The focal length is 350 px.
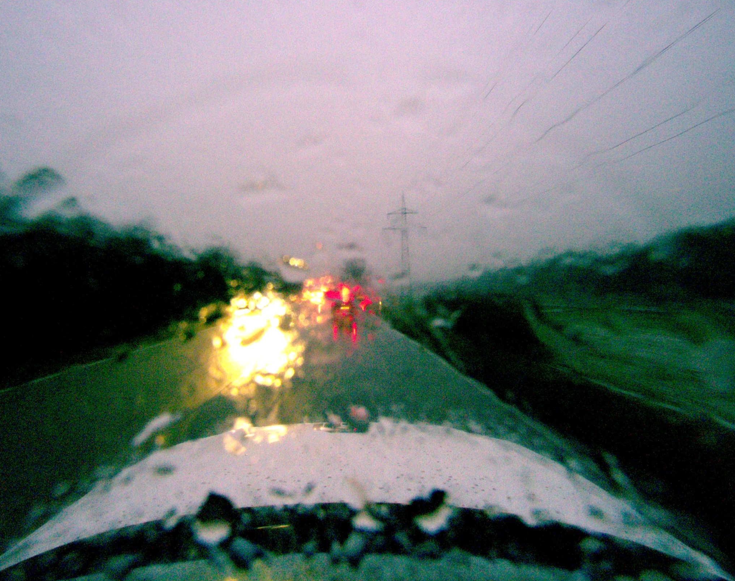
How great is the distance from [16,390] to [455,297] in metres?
17.8

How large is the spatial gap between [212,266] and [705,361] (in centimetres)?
3333

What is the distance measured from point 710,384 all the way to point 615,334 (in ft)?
62.9

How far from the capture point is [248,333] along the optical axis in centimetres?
1615

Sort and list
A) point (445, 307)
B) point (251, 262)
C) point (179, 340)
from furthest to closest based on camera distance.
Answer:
point (251, 262), point (445, 307), point (179, 340)

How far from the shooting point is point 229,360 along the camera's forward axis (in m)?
7.73

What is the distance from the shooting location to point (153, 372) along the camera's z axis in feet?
21.6

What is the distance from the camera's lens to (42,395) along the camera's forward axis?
16.6 feet

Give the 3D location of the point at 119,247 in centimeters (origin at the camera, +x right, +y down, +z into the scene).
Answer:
(-1337, -231, 1775)

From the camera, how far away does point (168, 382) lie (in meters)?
5.82

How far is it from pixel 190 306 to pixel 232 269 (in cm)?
1269

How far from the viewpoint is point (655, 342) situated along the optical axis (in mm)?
30579

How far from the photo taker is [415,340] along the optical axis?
10.9 metres

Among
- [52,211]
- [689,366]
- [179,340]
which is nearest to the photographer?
[179,340]

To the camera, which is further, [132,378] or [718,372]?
[718,372]

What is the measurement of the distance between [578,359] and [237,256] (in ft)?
99.3

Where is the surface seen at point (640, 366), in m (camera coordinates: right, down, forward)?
(15.62, 4.32, 21.78)

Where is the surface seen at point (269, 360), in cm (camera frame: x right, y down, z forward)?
(-224, 157, 780)

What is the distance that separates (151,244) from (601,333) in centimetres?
3905

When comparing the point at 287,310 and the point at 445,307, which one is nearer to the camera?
the point at 287,310

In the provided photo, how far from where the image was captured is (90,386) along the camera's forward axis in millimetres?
5552

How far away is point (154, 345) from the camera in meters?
9.98
